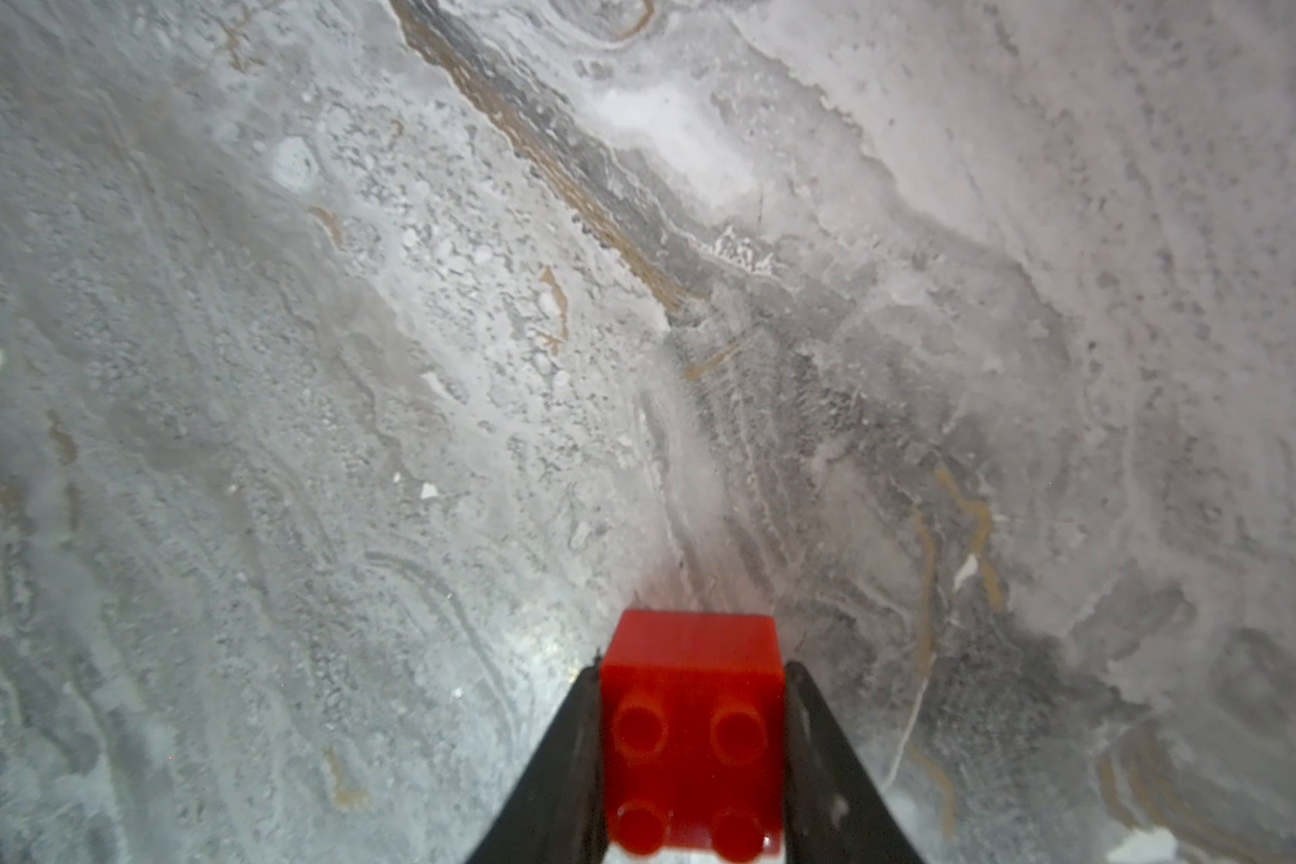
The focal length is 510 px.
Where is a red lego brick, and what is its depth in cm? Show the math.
Location: (691, 672)
Opposite edges: (604, 736), (782, 736)
Size in pixels = 782 - 604 = 178 px
True size ≈ 2.8 cm
Distance = focal length · true size / size in pixels = 510 · 2.8 / 178 = 8.0 cm
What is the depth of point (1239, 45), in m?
0.089
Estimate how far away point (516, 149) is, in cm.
10.2
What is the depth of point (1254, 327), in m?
0.092
